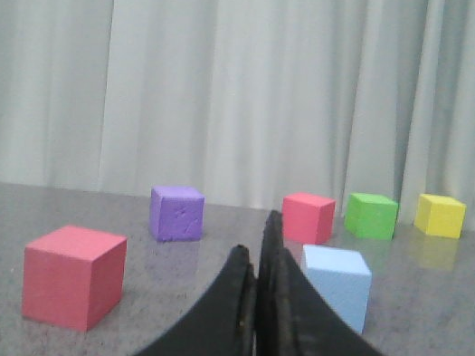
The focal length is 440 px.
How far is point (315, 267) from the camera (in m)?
0.40
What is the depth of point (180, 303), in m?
0.43
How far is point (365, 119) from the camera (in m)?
0.79
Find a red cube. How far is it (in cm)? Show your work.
Location: (74, 264)
Endpoints: (67, 327), (78, 226)
Apparent size = sqrt((78 - 67)^2 + (327 - 226)^2) = 102 px
Real size ≈ 8.9 cm
Depth = focal length * real size / apparent size = 440 * 8.9 / 102 = 38.4 cm
